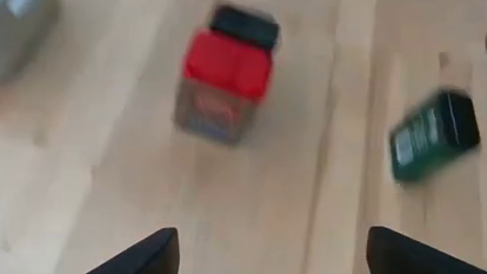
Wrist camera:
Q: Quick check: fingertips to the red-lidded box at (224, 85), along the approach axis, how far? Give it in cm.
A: Approx. 19.0 centimeters
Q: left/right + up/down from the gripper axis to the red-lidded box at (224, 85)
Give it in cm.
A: Left: 1.8 centimeters, up: 2.7 centimeters
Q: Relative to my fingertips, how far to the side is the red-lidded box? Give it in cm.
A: Left: 1.8 centimeters
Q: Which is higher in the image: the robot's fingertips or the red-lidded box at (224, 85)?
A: The red-lidded box at (224, 85)
